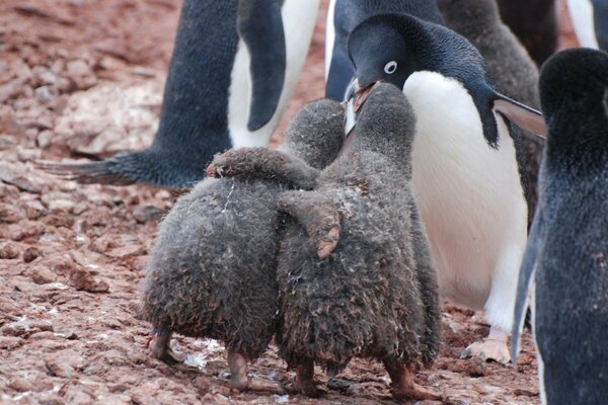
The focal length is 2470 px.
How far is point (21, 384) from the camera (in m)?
6.254
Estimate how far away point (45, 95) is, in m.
13.609
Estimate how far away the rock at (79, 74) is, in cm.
1402.3
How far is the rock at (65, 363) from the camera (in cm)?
670.7
